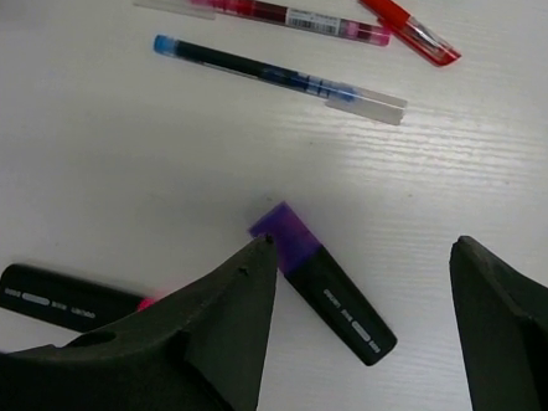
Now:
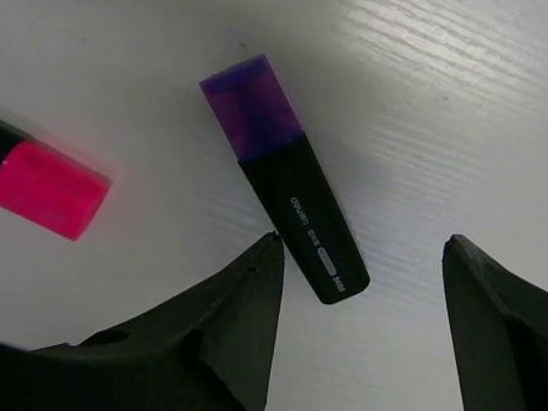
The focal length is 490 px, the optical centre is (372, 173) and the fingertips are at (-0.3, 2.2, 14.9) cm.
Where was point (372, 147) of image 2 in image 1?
[371, 242]
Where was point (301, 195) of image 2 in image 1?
[332, 287]
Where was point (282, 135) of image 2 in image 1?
[307, 250]
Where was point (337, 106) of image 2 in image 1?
[340, 221]
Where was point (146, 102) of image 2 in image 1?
[215, 251]
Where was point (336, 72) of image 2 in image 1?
[334, 200]
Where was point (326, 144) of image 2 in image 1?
[342, 252]
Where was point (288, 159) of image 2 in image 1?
[315, 264]
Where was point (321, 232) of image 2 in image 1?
[352, 311]
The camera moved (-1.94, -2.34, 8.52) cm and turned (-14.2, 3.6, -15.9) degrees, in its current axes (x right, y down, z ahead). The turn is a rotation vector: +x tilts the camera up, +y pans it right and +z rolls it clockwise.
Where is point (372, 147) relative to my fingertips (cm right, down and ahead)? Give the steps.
Same point in image 1: (371, 242)
Lens distortion: small
With the camera's turn undone = (371, 242) rotated by (14.2, -3.6, 15.9) degrees = (338, 114)
Shift in x = 338 − 372 = -34 px
Pixels from centre = 338 − 372 = -34 px
Depth = (focal length × move right − pixels from centre × move ahead) ÷ shift = (490 × (-1.94) − (-34) × 8.52) ÷ (-34) = (-950.6 − (-289.68)) ÷ (-34) = -660.92 ÷ (-34) = 19.4 cm
Right of the camera = (x − centre x) × depth ÷ focal length = (372 − 372) × 19.4 ÷ 490 = 0.0 cm
Down from the camera = (y − centre y) × depth ÷ focal length = (147 − 173) × 19.4 ÷ 490 = -1.0 cm
Offset = (right, down, depth) − fingertips = (0.0, -1.0, 19.4) − (-0.3, 2.2, 14.9) = (0.3, -3.2, 4.5) cm
If I closed now, would that point be between the fingertips? no
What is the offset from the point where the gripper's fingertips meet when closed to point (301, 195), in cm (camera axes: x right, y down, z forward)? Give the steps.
Same point in image 1: (332, 287)
Lens distortion: small
With the camera's turn undone = (332, 287) rotated by (14.2, -3.6, 15.9) degrees = (290, 146)
Shift in y = 146 − 195 = -49 px
Pixels from centre = 146 − 173 = -27 px
Depth = (focal length × move down − pixels from centre × move ahead) ÷ shift = (490 × (-2.34) − (-27) × 8.52) ÷ (-49) = (-1146.6 − (-230.04)) ÷ (-49) = -916.56 ÷ (-49) = 18.7 cm
Right of the camera = (x − centre x) × depth ÷ focal length = (301 − 372) × 18.7 ÷ 490 = -2.7 cm
Down from the camera = (y − centre y) × depth ÷ focal length = (195 − 173) × 18.7 ÷ 490 = 0.8 cm
Offset = (right, down, depth) − fingertips = (-2.7, 0.8, 18.7) − (-0.3, 2.2, 14.9) = (-2.4, -1.4, 3.8) cm
If I closed now, would that point be between the fingertips? no
